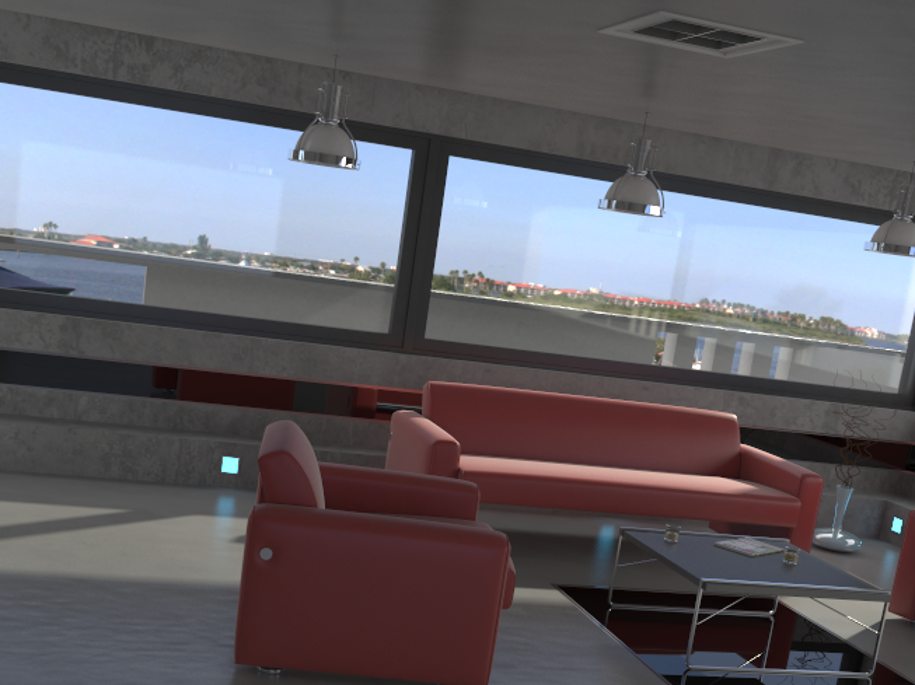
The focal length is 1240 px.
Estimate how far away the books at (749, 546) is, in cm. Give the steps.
Edge pixels: (715, 542), (783, 551)
Physical size ~ 36.2 cm
Size in the image = sqrt((783 - 715)**2 + (551 - 542)**2) = 69 px
Distance = focal length * physical size / size in the image = 1240 * 36.2 / 69 = 650.6 cm
